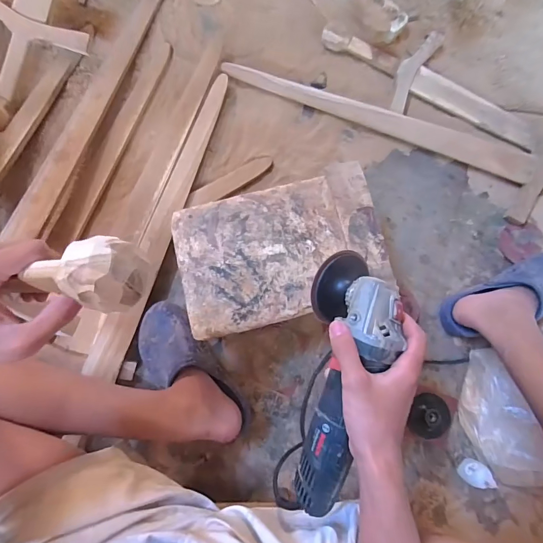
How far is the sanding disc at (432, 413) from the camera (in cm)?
69.7
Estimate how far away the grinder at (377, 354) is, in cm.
39.9
